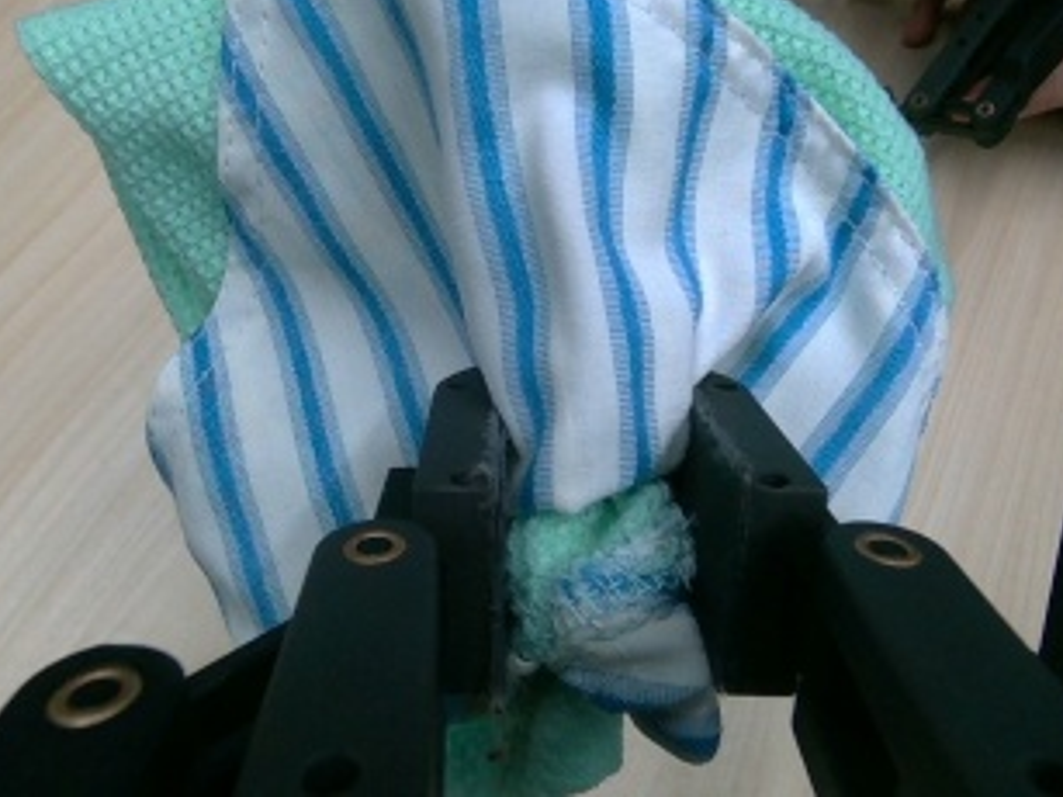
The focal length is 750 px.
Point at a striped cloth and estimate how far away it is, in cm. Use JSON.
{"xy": [552, 199], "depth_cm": 8.6}
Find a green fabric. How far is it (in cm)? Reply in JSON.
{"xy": [122, 50], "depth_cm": 9.9}
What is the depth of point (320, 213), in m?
0.101
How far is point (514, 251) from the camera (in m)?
0.088
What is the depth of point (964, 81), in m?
0.274
